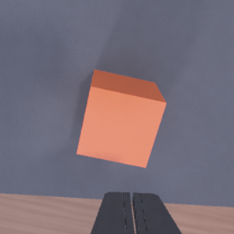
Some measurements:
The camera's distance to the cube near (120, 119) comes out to 5.1 in.
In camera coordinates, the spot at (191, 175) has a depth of 7.2 in.
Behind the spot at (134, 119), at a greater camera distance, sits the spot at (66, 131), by 1.5 in.
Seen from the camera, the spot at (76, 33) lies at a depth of 5.8 in.
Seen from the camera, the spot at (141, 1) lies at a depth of 5.7 in.
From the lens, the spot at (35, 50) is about 5.9 in away.
